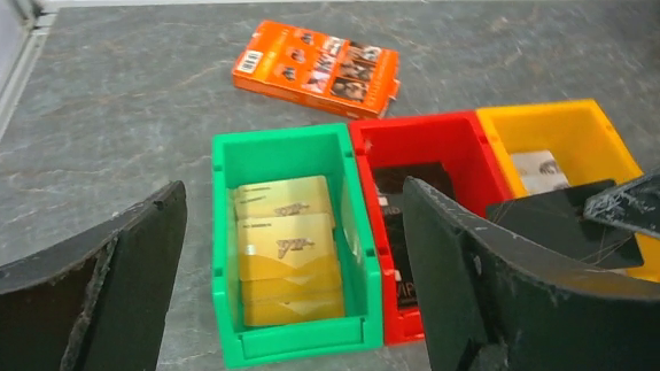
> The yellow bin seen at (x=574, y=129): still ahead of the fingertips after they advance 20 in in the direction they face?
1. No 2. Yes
1
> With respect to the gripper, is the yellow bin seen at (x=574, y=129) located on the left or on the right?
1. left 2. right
2
